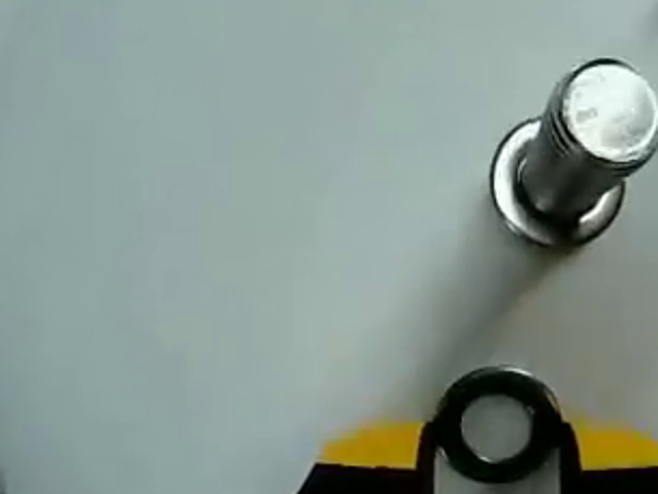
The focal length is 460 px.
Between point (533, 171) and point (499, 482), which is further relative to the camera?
point (499, 482)

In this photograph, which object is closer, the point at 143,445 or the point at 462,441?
the point at 462,441

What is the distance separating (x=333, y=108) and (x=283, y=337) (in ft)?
0.240

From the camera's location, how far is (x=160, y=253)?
16.0 cm

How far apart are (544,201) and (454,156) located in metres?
0.038

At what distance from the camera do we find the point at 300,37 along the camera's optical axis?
0.150 m

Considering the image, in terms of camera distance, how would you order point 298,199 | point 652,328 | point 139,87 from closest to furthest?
point 652,328
point 298,199
point 139,87

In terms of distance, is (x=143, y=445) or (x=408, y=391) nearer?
(x=408, y=391)

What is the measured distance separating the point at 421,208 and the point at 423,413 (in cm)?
6.0

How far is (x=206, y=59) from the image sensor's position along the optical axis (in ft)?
0.533

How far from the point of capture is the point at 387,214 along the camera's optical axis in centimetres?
13.4

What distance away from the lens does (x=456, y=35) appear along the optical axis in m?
0.132

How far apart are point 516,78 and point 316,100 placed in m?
0.065

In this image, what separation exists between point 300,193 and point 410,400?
0.232 ft

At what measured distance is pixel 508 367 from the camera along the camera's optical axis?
119 mm

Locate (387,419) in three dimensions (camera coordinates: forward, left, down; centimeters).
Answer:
(12.9, -1.5, 5.1)

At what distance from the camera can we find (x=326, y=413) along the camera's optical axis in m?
0.136

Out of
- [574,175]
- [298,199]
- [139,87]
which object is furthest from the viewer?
[139,87]

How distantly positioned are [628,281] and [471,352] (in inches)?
2.00

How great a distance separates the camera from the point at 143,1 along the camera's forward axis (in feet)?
0.595

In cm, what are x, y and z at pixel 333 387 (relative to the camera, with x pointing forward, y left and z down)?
(13.6, 0.0, 4.2)

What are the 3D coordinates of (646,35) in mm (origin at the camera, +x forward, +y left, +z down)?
(111, -99, -71)

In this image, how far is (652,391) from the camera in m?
0.104
